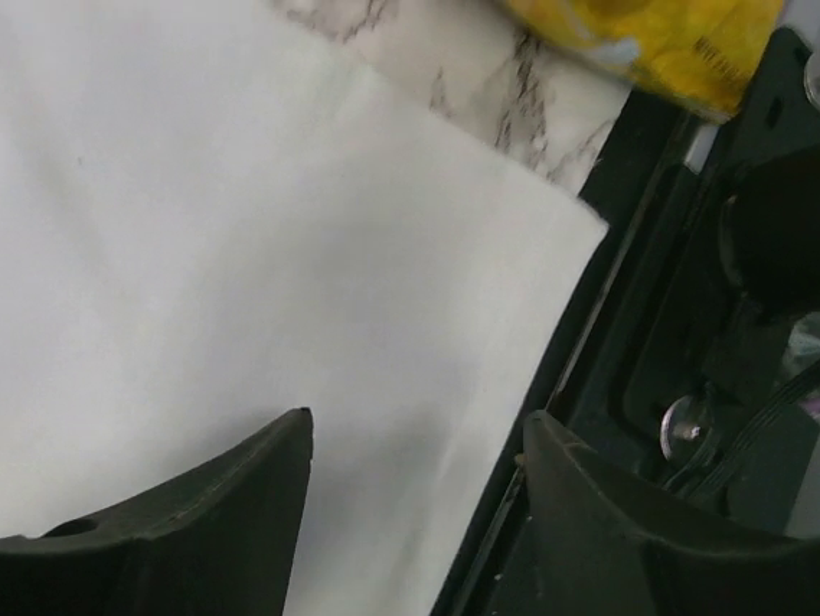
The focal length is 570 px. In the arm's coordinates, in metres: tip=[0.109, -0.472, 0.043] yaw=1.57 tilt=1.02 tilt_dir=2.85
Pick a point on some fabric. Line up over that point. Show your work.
Fabric: pixel (264, 260)
Where the gripper would land: (384, 420)
Error right in the image ~ -0.037 m
Error up in the image ~ 0.045 m
Image right, in the arm's axes = (cos(yaw), sin(yaw)) = (cos(1.57), sin(1.57)) = (0.001, 1.000)
Image up, in the arm's axes = (-sin(yaw), cos(yaw)) = (-1.000, 0.001)
Move = error right * image right + error up * image up = -0.037 * (0.001, 1.000) + 0.045 * (-1.000, 0.001) = (-0.045, -0.037) m
Target = tip + move = (0.109, -0.472) + (-0.045, -0.037) = (0.064, -0.509) m
Distance to move = sqrt((-0.045)**2 + (-0.037)**2) = 0.058 m
Already lined up (within 0.02 m)? 0.058 >= 0.02, so no
